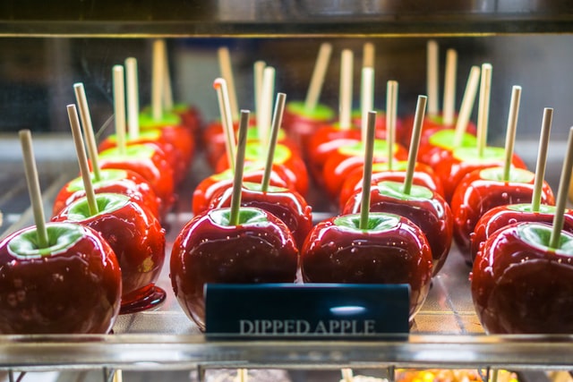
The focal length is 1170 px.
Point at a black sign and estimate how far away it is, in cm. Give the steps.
Location: (305, 310)
Endpoints: (205, 309), (407, 310)
Apparent span = sqrt((407 - 205)^2 + (310 - 309)^2) = 202 px
Physical span: about 11.8 cm
Distance = focal length * physical span / apparent span = 1170 * 11.8 / 202 = 68.3 cm
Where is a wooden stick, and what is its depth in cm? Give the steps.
Location: (367, 170)
Endpoints: (363, 229), (372, 111)
Apparent span = sqrt((372 - 363)^2 + (229 - 111)^2) = 118 px
Physical span: about 7.5 cm
Distance = focal length * physical span / apparent span = 1170 * 7.5 / 118 = 74.4 cm
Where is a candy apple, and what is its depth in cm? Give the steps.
Location: (369, 254)
Endpoints: (303, 245), (431, 262)
Apparent span = sqrt((431 - 303)^2 + (262 - 245)^2) = 129 px
Physical span: about 8.3 cm
Distance = focal length * physical span / apparent span = 1170 * 8.3 / 129 = 75.3 cm
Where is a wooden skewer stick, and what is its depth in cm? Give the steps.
Location: (33, 187)
Endpoints: (23, 130), (44, 247)
Apparent span = sqrt((44 - 23)^2 + (247 - 130)^2) = 119 px
Physical span: about 7.1 cm
Distance = focal length * physical span / apparent span = 1170 * 7.1 / 119 = 69.8 cm
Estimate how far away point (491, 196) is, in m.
0.894
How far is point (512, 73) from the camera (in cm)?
111.4
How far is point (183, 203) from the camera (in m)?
1.089
